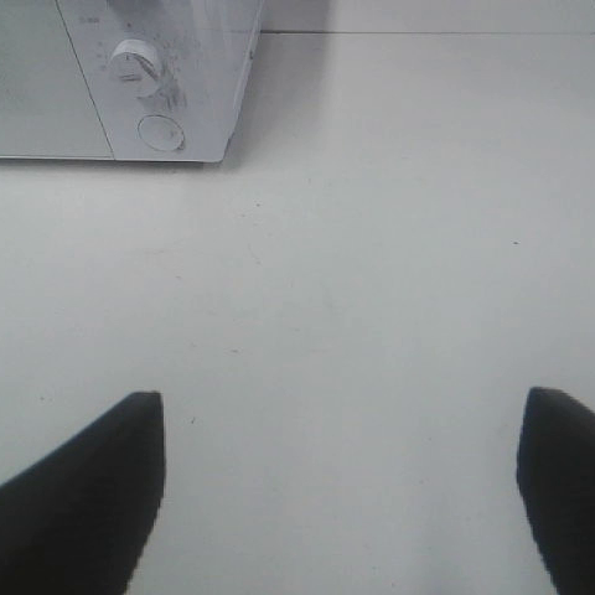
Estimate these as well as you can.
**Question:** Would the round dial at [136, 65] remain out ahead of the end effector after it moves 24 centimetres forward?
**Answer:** Yep.

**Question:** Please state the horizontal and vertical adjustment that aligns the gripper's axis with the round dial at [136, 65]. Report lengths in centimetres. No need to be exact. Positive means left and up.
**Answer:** 14, 5

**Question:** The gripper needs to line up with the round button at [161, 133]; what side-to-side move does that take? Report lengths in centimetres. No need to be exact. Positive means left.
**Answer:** 14

